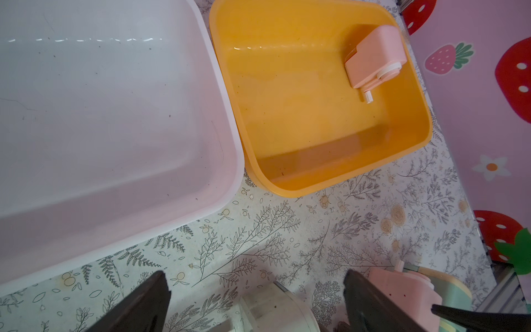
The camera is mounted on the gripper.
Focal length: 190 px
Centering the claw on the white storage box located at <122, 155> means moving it 6.3 inches left and 0.2 inches up.
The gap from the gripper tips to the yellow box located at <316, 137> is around 10.1 inches.
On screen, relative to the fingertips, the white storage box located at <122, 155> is higher.
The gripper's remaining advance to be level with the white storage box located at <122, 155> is 5.5 inches.
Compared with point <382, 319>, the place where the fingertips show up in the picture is higher.
